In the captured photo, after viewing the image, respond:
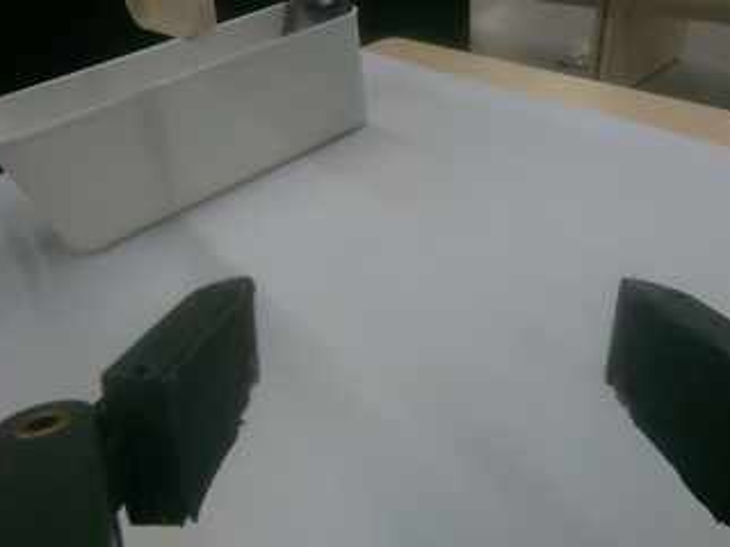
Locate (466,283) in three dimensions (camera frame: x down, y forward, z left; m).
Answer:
(0.006, 0.277, -0.057)

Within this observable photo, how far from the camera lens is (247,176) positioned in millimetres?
400

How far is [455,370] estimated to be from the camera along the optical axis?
0.237m

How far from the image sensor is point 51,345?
300 mm

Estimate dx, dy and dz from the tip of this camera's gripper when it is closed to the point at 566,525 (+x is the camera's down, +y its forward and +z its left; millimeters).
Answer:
(86, 66, -60)

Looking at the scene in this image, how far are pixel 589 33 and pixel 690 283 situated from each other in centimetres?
250.7

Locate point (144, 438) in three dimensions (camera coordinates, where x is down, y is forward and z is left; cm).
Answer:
(2.2, 6.8, 3.0)

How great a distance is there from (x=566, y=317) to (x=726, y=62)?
2287mm

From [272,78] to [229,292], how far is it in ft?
1.045

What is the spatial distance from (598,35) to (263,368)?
5.980 ft

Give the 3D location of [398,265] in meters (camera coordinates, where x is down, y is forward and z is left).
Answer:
(-0.005, 0.299, -0.020)

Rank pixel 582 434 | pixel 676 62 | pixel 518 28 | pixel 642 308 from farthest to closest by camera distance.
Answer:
pixel 518 28 > pixel 676 62 > pixel 582 434 > pixel 642 308

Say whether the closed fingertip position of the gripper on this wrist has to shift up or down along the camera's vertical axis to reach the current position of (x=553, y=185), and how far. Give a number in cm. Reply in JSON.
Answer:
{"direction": "up", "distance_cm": 6.7}

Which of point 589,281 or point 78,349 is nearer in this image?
point 589,281

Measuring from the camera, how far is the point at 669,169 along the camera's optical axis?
1.065ft

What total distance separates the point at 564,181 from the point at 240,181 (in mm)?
244

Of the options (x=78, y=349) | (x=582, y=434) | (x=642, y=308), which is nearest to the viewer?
(x=642, y=308)

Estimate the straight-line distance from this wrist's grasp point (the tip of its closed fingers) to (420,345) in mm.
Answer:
143

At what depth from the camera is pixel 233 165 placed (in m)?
0.387

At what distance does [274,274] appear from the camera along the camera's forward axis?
0.312 m

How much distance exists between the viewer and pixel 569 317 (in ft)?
0.812

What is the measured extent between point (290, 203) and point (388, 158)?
8.8cm

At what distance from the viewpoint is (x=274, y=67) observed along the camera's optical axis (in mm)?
367

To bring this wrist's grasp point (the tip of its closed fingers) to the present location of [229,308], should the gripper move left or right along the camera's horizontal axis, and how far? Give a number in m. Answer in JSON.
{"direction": "left", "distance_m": 0.038}

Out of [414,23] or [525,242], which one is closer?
[525,242]

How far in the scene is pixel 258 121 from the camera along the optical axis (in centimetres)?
38.1

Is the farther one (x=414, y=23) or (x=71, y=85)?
(x=414, y=23)
